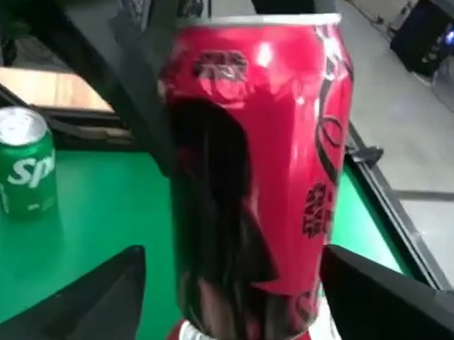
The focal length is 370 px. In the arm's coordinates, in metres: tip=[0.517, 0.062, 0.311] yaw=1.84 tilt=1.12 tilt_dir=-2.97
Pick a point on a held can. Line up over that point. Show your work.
Held can: at (255, 170)
Going straight down, the gripper lands at: (219, 307)
Gap right in the picture ≈ 0.000 m
Gap up in the picture ≈ 0.020 m
Picture right, in the arm's axes = (cos(yaw), sin(yaw)) = (cos(1.84), sin(1.84)) = (-0.266, 0.964)
Picture up, in the arm's axes = (-sin(yaw), cos(yaw)) = (-0.964, -0.266)
Move = gap right * picture right + gap up * picture up = 0.000 * (-0.266, 0.964) + 0.020 * (-0.964, -0.266) = (-0.019, -0.005) m
New position = tip + move = (0.517, 0.062) + (-0.019, -0.005) = (0.498, 0.057) m
Length of the move = sqrt((-0.019)^2 + (-0.005)^2) = 0.01965 m
Lined up before moving (within 0.02 m)? 0.01965 < 0.02, so yes
